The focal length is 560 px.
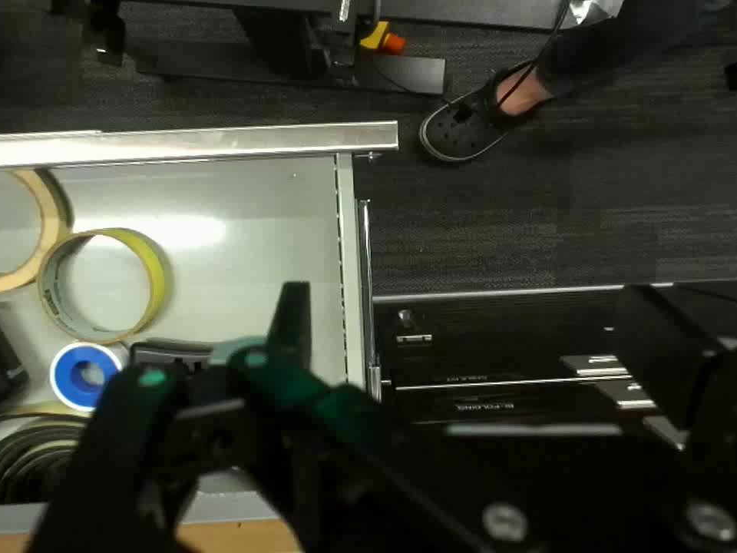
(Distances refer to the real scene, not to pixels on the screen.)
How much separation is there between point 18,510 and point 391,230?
829 mm

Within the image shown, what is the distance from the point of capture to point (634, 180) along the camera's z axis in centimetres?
110.9

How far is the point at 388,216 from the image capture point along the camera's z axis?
43.54 inches

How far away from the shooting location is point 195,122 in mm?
1061

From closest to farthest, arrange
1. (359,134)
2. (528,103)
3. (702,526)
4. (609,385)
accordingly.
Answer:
(702,526)
(359,134)
(609,385)
(528,103)

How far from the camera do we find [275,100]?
1060mm

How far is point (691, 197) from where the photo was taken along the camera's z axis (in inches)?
43.97

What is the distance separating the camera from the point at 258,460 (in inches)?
4.59

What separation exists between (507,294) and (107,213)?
85.2 cm

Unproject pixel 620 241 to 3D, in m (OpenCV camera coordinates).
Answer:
(0.498, -0.069, 1.119)

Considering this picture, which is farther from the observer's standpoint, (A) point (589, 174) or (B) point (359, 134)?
(A) point (589, 174)

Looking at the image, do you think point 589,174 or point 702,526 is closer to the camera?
point 702,526

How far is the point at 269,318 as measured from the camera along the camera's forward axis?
0.41 metres

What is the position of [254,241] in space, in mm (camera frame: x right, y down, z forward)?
(-83, -26, 411)

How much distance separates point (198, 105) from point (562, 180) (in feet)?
2.34

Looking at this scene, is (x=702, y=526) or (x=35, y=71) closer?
(x=702, y=526)

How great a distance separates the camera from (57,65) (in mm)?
1050

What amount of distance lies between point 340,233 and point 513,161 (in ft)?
2.59

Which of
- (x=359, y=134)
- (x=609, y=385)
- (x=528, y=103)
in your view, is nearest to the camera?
(x=359, y=134)

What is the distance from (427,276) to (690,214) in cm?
53.3

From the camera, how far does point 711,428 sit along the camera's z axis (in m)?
0.09

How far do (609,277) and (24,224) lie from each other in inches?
40.29

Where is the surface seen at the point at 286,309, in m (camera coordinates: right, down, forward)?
(-0.020, 0.008, 0.140)
